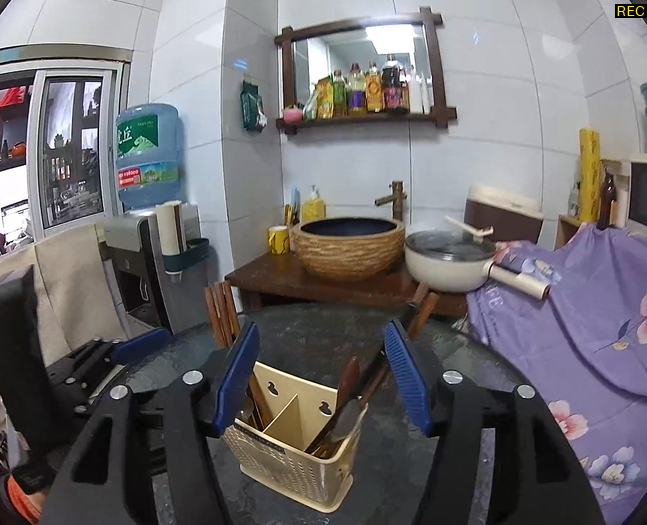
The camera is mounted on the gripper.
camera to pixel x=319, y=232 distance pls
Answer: It's about 1026 mm away.
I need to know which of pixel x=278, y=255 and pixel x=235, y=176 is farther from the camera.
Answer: Pixel x=278, y=255, by depth.
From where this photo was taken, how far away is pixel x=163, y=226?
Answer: 742 mm from the camera.
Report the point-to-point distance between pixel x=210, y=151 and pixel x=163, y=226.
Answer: Estimated: 321 mm.
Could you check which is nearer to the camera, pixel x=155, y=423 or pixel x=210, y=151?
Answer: Pixel x=155, y=423 is the nearer one.
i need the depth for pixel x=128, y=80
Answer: About 752 mm.
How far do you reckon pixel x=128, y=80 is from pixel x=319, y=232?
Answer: ~1159 mm
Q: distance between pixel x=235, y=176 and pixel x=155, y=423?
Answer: The distance is about 966 mm.
